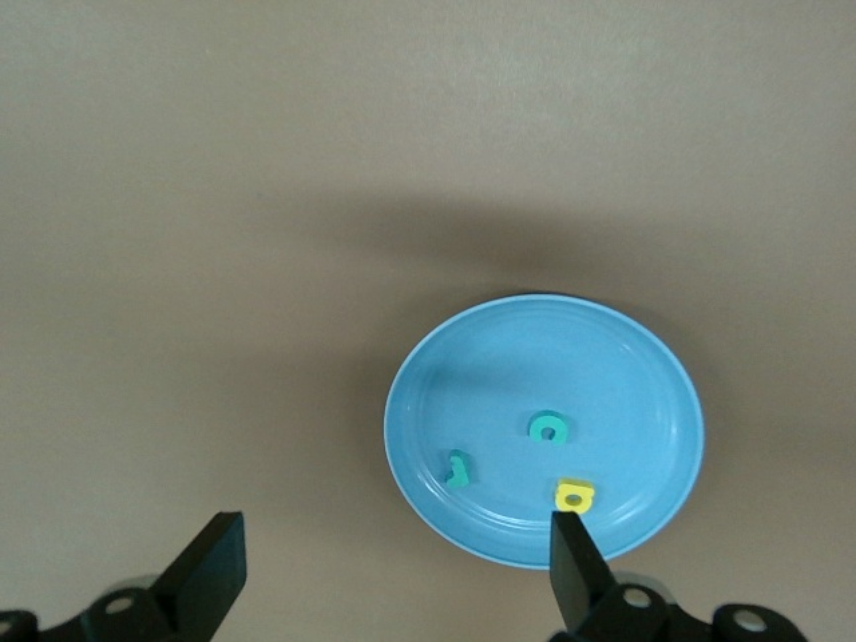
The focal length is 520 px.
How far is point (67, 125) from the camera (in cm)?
33.6
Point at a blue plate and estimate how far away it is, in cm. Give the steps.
Pixel: (629, 389)
Edges: (387, 456), (700, 404)
Apparent size = sqrt((700 - 387)^2 + (456 - 404)^2) = 317 px
Physical size: about 19.7 cm
Depth = focal length * physical size / apparent size = 520 * 19.7 / 317 = 32.3 cm
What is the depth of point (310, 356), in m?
0.36
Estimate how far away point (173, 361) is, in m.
0.38
